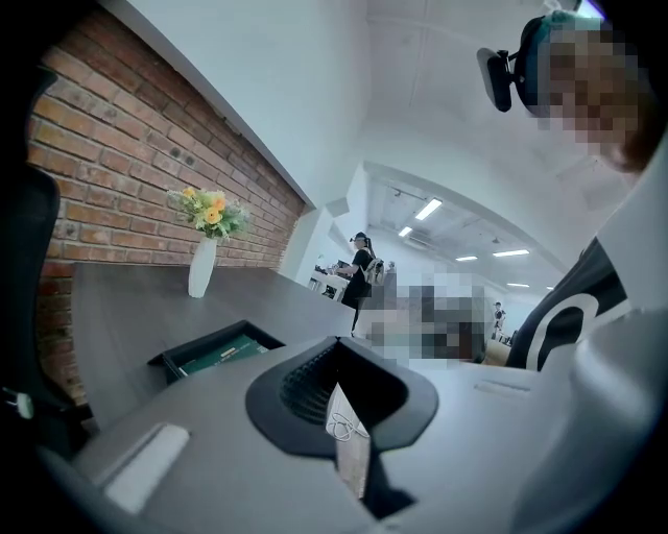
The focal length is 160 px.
[request] Guess how far the spot at x=326, y=325 is from the lens. Give it in millimetres. Roughly is fine. Just the number.
[reply] 683
[request] 2000 millimeters — is the spot at x=244, y=193 closer than that to the camera?
[reply] Yes
[request] Figure out whether the spot at x=263, y=128 or the spot at x=450, y=163 is nearer the camera.
[reply] spot at x=263, y=128
[request] Tell me if the spot at x=313, y=215 is farther away than the spot at x=319, y=307.
[reply] Yes
[request] Check whether the distance from the camera to the spot at x=310, y=297 is below 600 millimeters.
[reply] No
